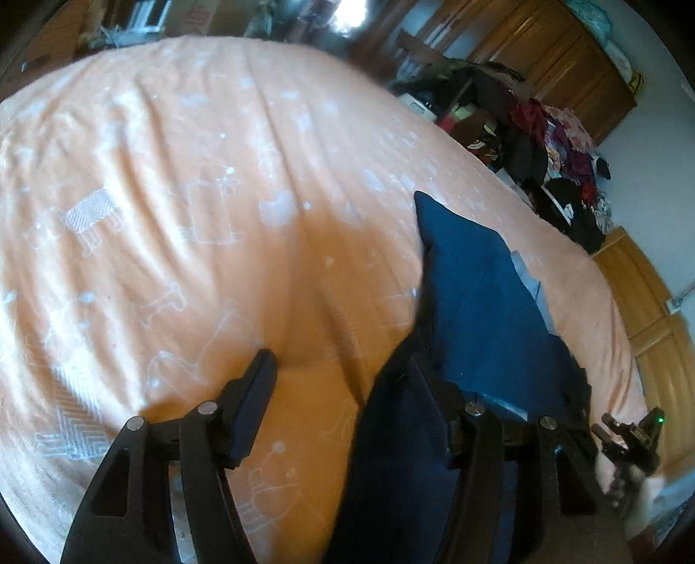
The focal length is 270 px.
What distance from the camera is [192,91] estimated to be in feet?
0.619

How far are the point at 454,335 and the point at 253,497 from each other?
0.165 metres

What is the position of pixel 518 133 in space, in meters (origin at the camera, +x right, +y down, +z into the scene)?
(1.000, -0.904, 1.112)

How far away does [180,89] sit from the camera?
0.594 ft

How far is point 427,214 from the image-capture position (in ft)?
0.904

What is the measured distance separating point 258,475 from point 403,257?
0.187 metres

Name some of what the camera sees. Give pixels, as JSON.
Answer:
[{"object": "orange bedsheet", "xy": [183, 226]}]

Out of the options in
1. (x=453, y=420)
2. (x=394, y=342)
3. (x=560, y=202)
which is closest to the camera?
(x=453, y=420)

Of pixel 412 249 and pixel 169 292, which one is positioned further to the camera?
pixel 412 249

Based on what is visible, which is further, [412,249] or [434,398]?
[412,249]

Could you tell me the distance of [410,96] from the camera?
4.242 ft

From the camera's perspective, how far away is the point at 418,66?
1.320 meters

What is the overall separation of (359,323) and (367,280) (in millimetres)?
37

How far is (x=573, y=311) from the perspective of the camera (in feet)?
1.928

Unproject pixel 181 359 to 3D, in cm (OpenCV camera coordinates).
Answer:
(-6.7, 2.9, 9.2)

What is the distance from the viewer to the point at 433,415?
78 mm

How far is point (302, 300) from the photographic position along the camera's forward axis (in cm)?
14.3

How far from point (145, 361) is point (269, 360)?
5.3 cm
